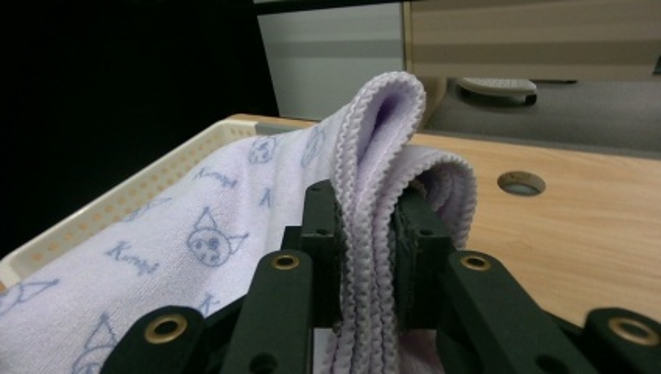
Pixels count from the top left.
What's the distance from my viewpoint to point 452,145?
=> 47.4 centimeters.
Quick one: point 635,28 nearer the lens than point 457,145?
=> Nope.
How much distance separates the camera from point 476,19?
=> 120.4 centimeters.
